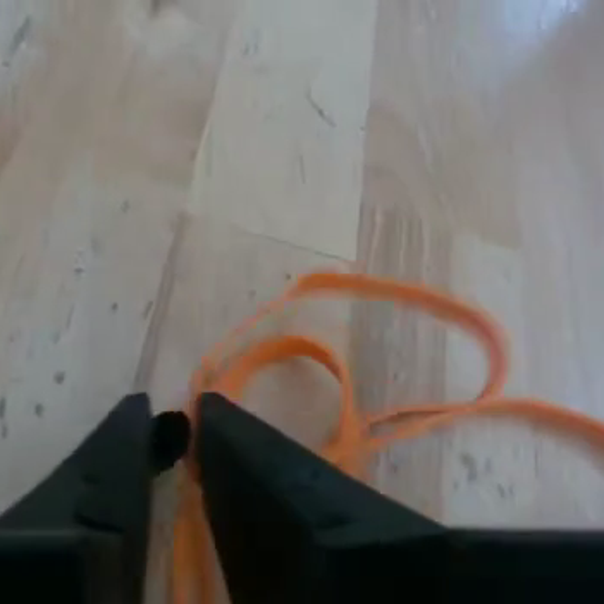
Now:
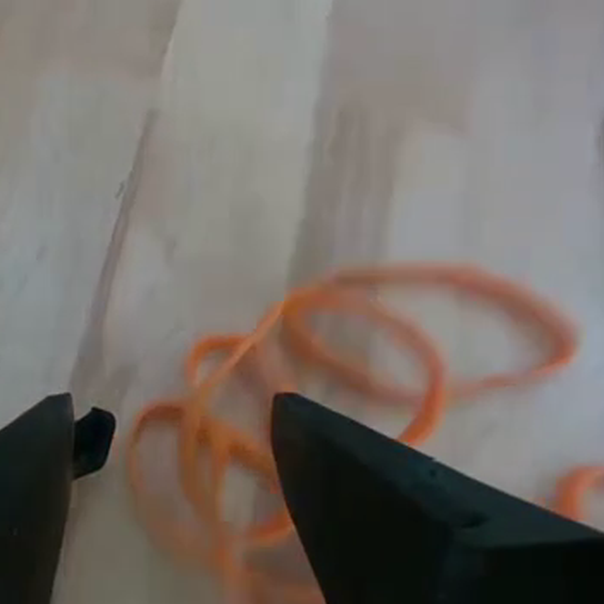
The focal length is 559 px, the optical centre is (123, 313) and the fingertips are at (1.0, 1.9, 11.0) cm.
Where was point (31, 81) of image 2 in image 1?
[54, 183]
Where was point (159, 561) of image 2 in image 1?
out of view
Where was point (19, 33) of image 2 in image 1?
[42, 133]
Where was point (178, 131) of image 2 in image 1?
[212, 236]
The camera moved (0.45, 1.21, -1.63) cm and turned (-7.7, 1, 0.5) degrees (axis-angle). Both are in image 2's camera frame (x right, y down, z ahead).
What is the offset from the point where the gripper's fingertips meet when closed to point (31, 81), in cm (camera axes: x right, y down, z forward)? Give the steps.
Same point in image 1: (54, 183)
Lens distortion: small, but the parallax is too slight for a reliable depth
Depth ≈ 15.2 cm
Right of the camera = (x - centre x) · depth / focal length = (31 - 123) · 15.2 / 559 = -2.5 cm
Down from the camera = (y - centre y) · depth / focal length = (81 - 313) · 15.2 / 559 = -6.3 cm
From the fingertips = (right, down, depth) - fingertips = (-2.5, -6.3, 15.2) - (1.0, 1.9, 11.0) = (-3.5, -8.2, 4.2) cm
Would closing now pinch that exact spot? no
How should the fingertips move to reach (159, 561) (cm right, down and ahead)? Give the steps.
Same point in image 1: out of view, so can't triangulate
Depth ≈ 11.8 cm
Right of the camera = (x - centre x) · depth / focal length = (159 - 123) · 11.8 / 559 = 0.8 cm
Down from the camera = (y - centre y) · depth / focal length = (561 - 313) · 11.8 / 559 = 5.2 cm
From the fingertips = (right, down, depth) - fingertips = (0.8, 5.2, 11.8) - (1.0, 1.9, 11.0) = (-0.2, 3.3, 0.8) cm
Would closing now pinch that exact spot? no
